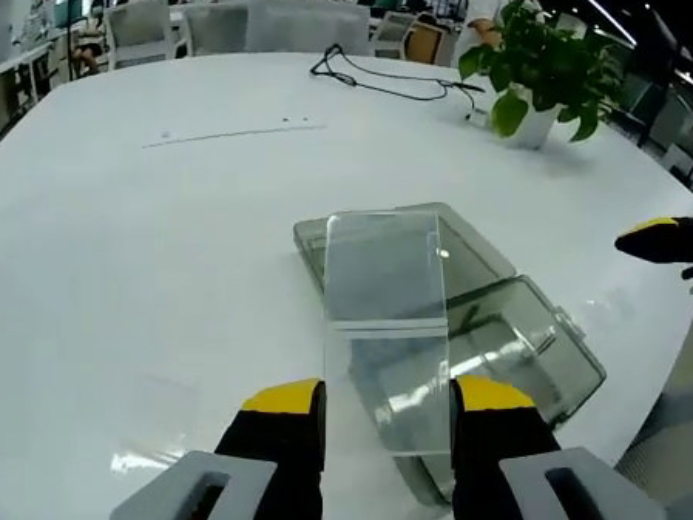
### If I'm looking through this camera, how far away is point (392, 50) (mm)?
2507

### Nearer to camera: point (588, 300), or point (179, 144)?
point (588, 300)

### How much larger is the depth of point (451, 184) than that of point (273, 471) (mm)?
356

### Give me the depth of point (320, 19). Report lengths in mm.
903

